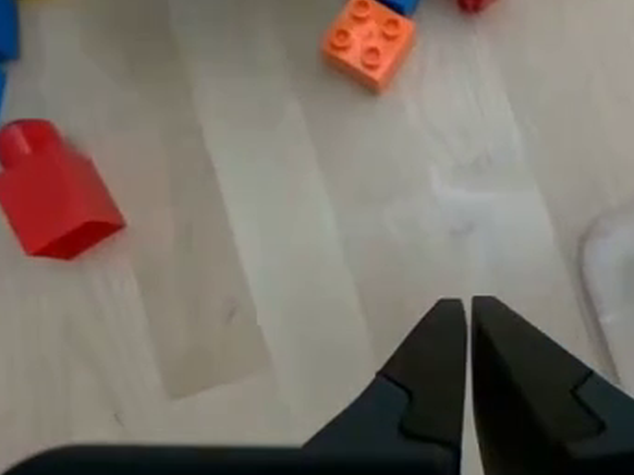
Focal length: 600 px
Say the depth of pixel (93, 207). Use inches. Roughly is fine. around 11 in
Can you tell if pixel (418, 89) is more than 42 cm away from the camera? no
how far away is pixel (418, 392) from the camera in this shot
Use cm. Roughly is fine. around 7 cm
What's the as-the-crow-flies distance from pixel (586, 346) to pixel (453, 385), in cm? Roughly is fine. around 22 cm
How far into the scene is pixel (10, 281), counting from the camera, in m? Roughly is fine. around 0.30 m
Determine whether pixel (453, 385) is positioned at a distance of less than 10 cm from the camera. yes
